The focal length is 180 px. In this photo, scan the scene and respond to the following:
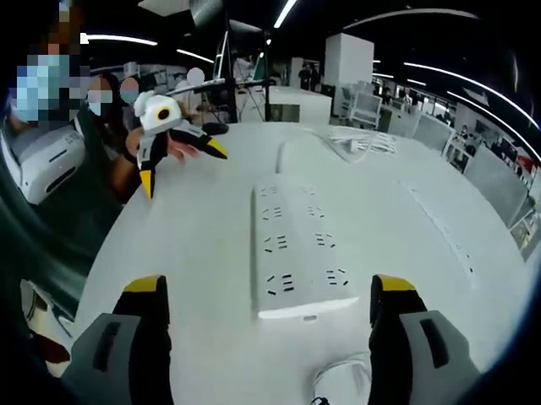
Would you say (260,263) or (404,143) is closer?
(260,263)

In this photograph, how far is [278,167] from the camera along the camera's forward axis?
1.194 feet

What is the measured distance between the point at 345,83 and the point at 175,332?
4.90 meters

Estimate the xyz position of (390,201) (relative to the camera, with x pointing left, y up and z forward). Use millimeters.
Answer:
(-227, 3, 279)

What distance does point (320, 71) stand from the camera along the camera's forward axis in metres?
3.94

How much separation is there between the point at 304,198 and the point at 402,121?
9.664 ft

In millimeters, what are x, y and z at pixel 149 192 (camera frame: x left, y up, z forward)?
(200, 17, 252)

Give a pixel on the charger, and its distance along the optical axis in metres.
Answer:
[363,142], 0.434 metres

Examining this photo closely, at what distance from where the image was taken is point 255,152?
1.407 feet

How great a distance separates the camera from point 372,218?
0.805 feet

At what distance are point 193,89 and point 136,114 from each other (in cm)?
53.7

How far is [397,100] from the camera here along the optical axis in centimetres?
266.3

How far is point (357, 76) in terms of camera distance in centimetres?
319.2

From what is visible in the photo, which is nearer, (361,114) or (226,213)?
(226,213)

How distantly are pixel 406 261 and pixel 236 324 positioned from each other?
8.69 inches

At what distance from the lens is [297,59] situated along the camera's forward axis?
3.85m

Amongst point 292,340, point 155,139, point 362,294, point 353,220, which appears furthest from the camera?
point 155,139

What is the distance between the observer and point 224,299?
15.5cm

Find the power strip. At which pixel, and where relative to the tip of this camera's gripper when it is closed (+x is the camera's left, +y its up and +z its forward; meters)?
(294, 251), offset (-0.014, 0.008, 0.041)
